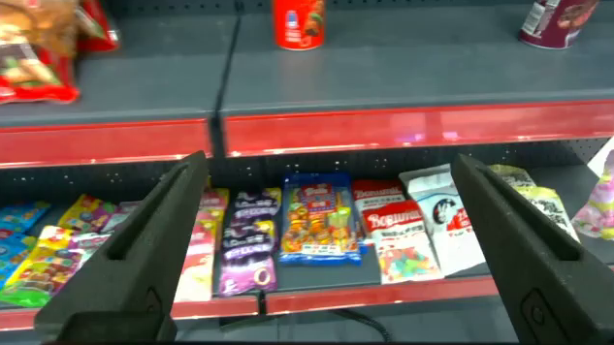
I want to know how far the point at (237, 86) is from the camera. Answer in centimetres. 34.6
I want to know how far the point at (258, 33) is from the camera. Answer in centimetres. 46.8
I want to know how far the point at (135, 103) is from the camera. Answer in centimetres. 32.7
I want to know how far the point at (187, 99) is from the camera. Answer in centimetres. 33.0
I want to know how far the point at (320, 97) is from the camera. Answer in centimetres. 32.3
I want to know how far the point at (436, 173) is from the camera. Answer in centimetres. 75.1
